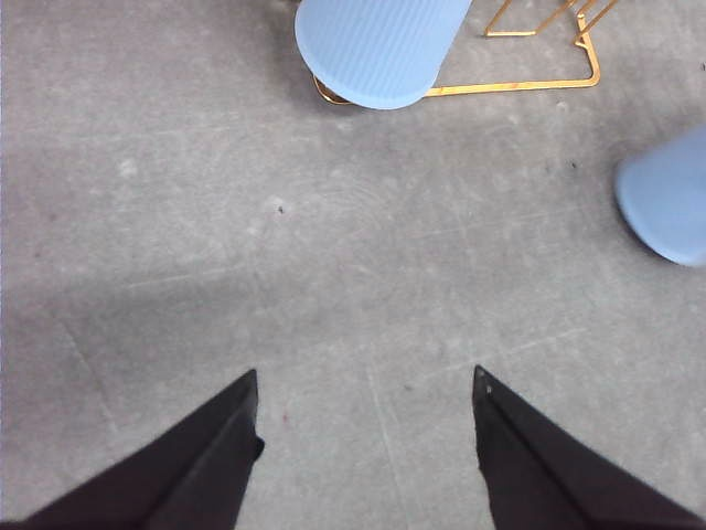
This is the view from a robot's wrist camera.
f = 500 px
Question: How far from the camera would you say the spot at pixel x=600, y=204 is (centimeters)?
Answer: 36.6 cm.

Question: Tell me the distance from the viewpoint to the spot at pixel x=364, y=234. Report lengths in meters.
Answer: It's about 0.300 m away.

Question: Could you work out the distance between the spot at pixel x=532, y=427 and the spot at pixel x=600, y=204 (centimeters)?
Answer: My estimate is 31.3 cm.

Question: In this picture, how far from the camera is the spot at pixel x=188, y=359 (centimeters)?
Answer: Maybe 24.9 cm.

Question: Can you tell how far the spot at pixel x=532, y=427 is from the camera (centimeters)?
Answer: It's 9.5 cm away.

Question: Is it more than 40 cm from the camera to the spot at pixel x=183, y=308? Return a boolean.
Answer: False

